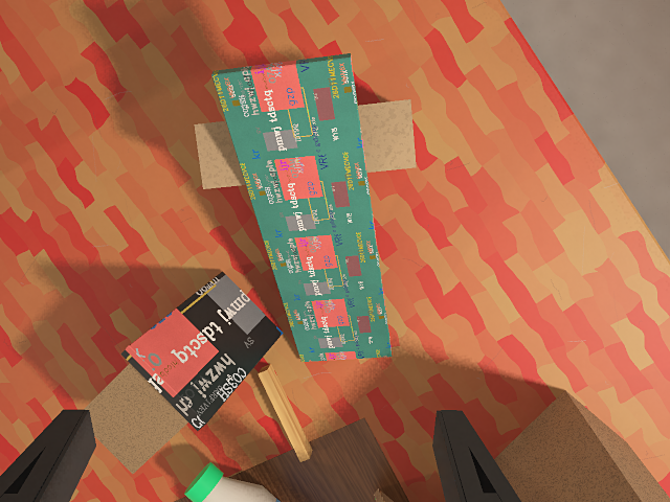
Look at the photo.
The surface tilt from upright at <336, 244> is 57 degrees.
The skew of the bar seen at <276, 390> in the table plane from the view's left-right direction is 65 degrees.
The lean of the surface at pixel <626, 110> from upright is 0 degrees.
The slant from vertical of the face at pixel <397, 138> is 90 degrees.
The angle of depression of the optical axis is 78 degrees.
